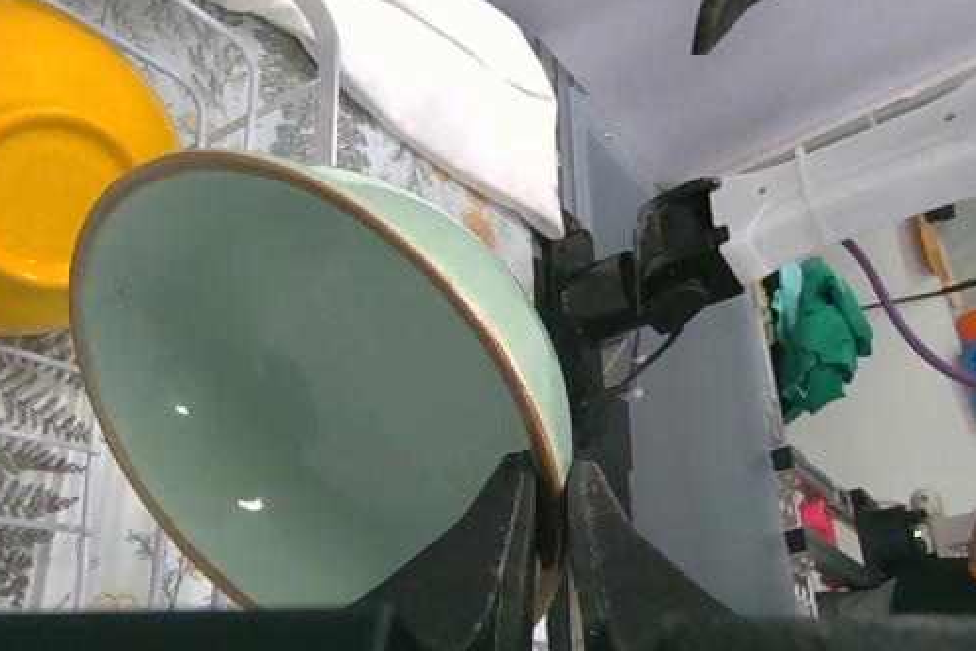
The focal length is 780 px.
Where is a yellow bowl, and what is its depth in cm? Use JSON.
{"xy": [50, 115], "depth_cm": 21.3}
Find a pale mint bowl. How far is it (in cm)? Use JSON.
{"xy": [318, 361], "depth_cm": 17.6}
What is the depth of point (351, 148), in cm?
46.7
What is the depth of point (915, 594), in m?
1.039
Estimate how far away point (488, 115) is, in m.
0.593
